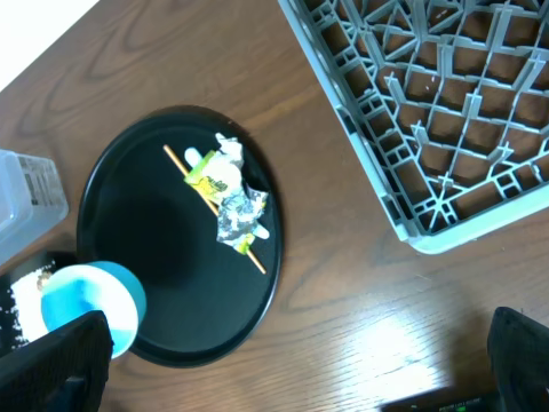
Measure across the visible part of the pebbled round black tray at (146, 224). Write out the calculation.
Real span ≈ 35.5 cm
Opposite edges: (125, 130), (243, 340)
Span in pixels = √((243 - 125)² + (340 - 130)²) = 241 px
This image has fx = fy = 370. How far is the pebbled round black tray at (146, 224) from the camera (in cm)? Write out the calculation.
Depth = focal length · real span / span in pixels = 370 · 35.5 / 241 = 54.5 cm
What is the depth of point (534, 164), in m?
0.37
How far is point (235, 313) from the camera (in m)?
0.51
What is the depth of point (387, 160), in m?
0.42
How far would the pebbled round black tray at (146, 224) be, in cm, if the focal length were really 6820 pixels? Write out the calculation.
Depth = focal length · real span / span in pixels = 6820 · 35.5 / 241 = 1004.6 cm
